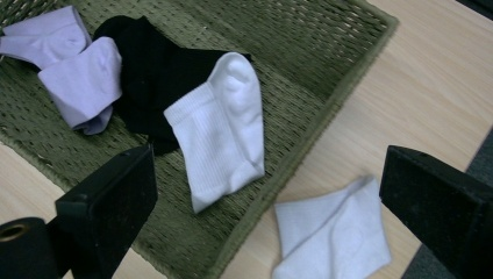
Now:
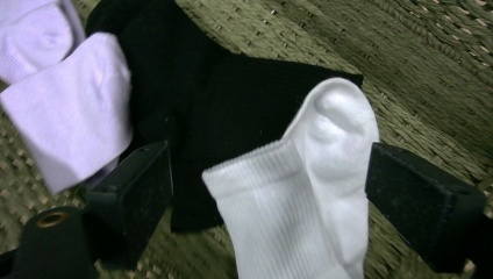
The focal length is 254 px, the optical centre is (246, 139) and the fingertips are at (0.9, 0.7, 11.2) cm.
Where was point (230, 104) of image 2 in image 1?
[180, 75]
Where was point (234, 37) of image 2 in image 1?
[183, 41]
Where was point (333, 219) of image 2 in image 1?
[243, 136]
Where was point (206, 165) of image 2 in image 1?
[165, 107]
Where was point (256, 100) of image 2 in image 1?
[195, 72]
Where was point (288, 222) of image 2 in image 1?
[213, 131]
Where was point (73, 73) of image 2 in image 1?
[86, 60]
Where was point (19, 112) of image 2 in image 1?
[51, 82]
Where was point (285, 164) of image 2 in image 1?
[207, 94]
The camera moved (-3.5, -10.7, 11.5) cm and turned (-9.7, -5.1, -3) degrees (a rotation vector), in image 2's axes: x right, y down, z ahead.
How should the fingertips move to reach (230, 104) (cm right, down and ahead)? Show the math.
Same point in image 1: (180, 75)
Lens distortion: small
With the camera's turn undone = (180, 75) rotated by (9.7, 5.1, 3) degrees = (205, 25)
Shift in y = 25 − 104 = -79 px
Pixels from centre = 25 − 139 = -114 px
Depth = (focal length × move down − pixels from centre × move ahead) / shift = (254 × (-10.7) − (-114) × 11.5) / (-79) = (-2717.8 − (-1311)) / (-79) = -1406.8 / (-79) = 17.8 cm
Right of the camera = (x − centre x) × depth / focal length = (230 − 246) × 17.8 / 254 = -1.1 cm
Down from the camera = (y − centre y) × depth / focal length = (104 − 139) × 17.8 / 254 = -2.5 cm
From the fingertips = (right, down, depth) − fingertips = (-1.1, -2.5, 17.8) − (0.9, 0.7, 11.2) = (-2.0, -3.2, 6.6) cm
Between the fingers? no
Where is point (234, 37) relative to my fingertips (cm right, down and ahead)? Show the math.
Same point in image 1: (183, 41)
Lens distortion: small
With the camera's turn undone = (183, 41) rotated by (9.7, 5.1, 3) degrees = (209, -13)
Shift in y = -13 − 37 = -50 px
Pixels from centre = -13 − 139 = -152 px
Depth = (focal length × move down − pixels from centre × move ahead) / shift = (254 × (-10.7) − (-152) × 11.5) / (-50) = (-2717.8 − (-1748)) / (-50) = -969.8 / (-50) = 19.4 cm
Right of the camera = (x − centre x) × depth / focal length = (234 − 246) × 19.4 / 254 = -0.9 cm
Down from the camera = (y − centre y) × depth / focal length = (37 − 139) × 19.4 / 254 = -7.8 cm
From the fingertips = (right, down, depth) − fingertips = (-0.9, -7.8, 19.4) − (0.9, 0.7, 11.2) = (-1.8, -8.5, 8.2) cm
Between the fingers? no
